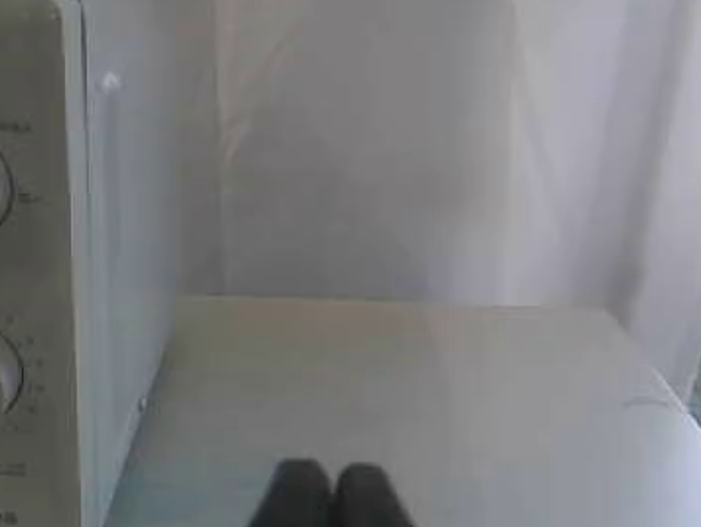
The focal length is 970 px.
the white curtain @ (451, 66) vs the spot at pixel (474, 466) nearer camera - the spot at pixel (474, 466)
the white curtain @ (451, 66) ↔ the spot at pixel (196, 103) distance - 7.8 inches
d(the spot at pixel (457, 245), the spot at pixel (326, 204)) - 4.5 inches
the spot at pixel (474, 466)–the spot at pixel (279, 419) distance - 4.8 inches
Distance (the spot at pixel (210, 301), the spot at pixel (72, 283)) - 16.0 inches
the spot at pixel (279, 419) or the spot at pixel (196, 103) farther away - the spot at pixel (196, 103)
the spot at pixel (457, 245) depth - 31.9 inches
